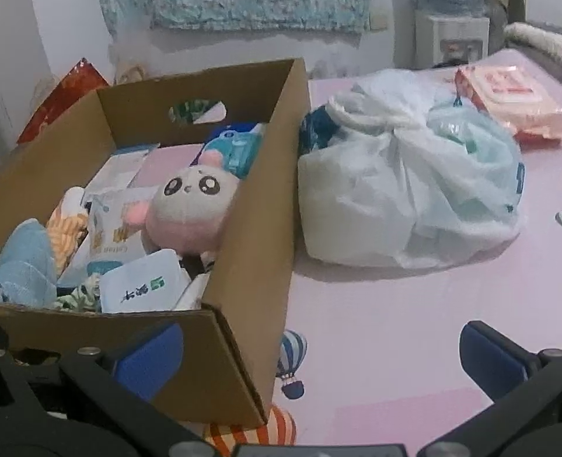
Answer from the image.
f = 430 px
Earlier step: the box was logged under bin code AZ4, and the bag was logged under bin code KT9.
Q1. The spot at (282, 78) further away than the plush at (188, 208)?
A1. yep

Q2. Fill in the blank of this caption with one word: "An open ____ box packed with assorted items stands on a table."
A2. Cardboard

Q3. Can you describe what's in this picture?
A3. Two gripper fingers with blue pads reach over a pale pink surface holding an open cardboard box of toys and packages, a tied white plastic bag and a pink and white package.

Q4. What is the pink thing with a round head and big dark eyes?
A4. It is a plush toy.

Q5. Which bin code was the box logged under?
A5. The box was logged under bin code AZ4.

